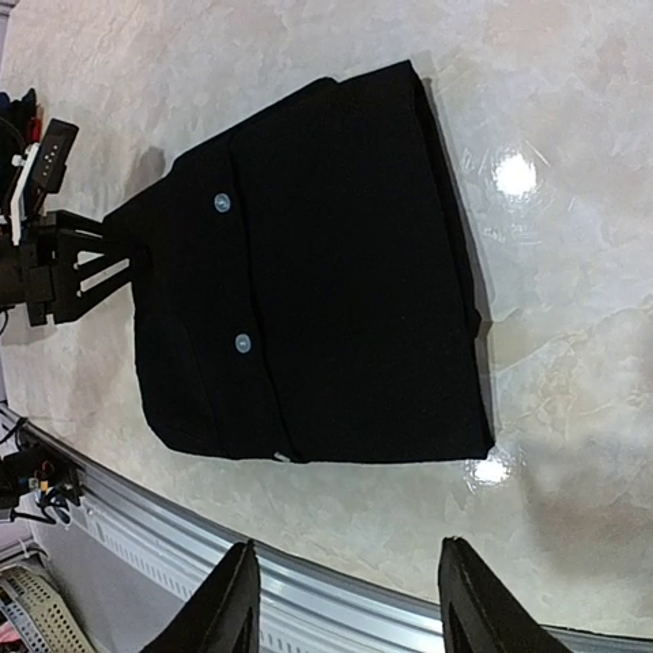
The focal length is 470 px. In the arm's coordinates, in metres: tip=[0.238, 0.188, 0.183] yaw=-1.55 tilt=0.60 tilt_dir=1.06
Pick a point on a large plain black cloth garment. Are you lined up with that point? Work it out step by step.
Large plain black cloth garment: pixel (309, 320)
Going straight down, the gripper lands at: (509, 378)
Error right in the picture: about -0.108 m
Error up in the picture: about 0.031 m
Picture right, in the arm's axes = (cos(yaw), sin(yaw)) = (cos(-1.55), sin(-1.55)) = (0.021, -1.000)
Picture up, in the arm's axes = (-sin(yaw), cos(yaw)) = (1.000, 0.021)
Move = error right * picture right + error up * picture up = -0.108 * (0.021, -1.000) + 0.031 * (1.000, 0.021) = (0.029, 0.109) m
Target = tip + move = (0.238, 0.188) + (0.029, 0.109) = (0.267, 0.297) m
Distance to move = sqrt(0.029^2 + 0.109^2) = 0.113 m
Lined up (within 0.02 m)? 0.113 >= 0.02, so no
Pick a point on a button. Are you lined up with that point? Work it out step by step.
Button: pixel (242, 343)
Going straight down, the gripper lands at: (509, 378)
Error right in the picture: about -0.153 m
Error up in the picture: about 0.016 m
Picture right, in the arm's axes = (cos(yaw), sin(yaw)) = (cos(-1.55), sin(-1.55)) = (0.021, -1.000)
Picture up, in the arm's axes = (-sin(yaw), cos(yaw)) = (1.000, 0.021)
Move = error right * picture right + error up * picture up = -0.153 * (0.021, -1.000) + 0.016 * (1.000, 0.021) = (0.013, 0.153) m
Target = tip + move = (0.238, 0.188) + (0.013, 0.153) = (0.251, 0.341) m
Distance to move = sqrt(0.013^2 + 0.153^2) = 0.154 m
Lined up (within 0.02 m)? 0.154 >= 0.02, so no
